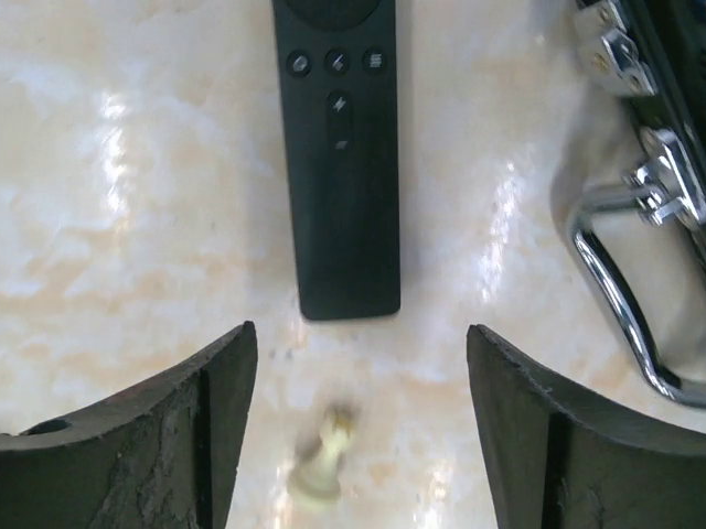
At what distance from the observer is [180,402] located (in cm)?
8.9

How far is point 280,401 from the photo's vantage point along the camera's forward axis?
8.20 inches

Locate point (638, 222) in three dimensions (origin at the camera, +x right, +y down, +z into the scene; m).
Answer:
(0.109, -0.016, 0.176)

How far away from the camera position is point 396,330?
0.640 ft

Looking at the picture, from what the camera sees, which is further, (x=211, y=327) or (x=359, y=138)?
(x=211, y=327)

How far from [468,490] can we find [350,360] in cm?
9.0

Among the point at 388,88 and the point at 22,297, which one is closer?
the point at 388,88

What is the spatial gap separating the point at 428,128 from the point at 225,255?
0.09 m

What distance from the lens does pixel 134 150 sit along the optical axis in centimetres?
17.5

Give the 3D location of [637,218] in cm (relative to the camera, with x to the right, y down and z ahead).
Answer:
(10.8, -1.7, 17.5)

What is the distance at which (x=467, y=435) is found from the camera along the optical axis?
0.21 m

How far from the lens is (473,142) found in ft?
0.56

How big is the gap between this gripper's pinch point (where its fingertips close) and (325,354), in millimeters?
55

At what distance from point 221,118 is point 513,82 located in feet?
0.34

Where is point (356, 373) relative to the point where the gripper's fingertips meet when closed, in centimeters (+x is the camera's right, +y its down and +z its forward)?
(-0.1, 2.5, 5.4)

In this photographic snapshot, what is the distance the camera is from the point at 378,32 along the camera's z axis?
150 mm

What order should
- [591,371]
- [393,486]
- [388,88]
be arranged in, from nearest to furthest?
[388,88]
[591,371]
[393,486]

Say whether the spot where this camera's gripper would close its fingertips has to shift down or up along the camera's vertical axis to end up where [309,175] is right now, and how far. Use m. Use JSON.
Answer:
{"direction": "up", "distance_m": 0.051}

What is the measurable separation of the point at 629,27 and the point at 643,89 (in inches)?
0.71

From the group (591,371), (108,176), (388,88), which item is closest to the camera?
(388,88)

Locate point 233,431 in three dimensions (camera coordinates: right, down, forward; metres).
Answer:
(-0.030, 0.042, 0.122)

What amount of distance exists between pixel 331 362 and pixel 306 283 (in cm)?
4.3

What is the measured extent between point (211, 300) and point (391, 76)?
109mm

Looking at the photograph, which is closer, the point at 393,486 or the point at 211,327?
the point at 211,327

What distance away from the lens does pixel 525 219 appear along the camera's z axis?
178 millimetres

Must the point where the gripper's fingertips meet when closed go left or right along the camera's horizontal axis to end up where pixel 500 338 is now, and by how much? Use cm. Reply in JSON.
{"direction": "right", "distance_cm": 3.7}

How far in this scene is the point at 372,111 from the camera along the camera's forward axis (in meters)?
0.16
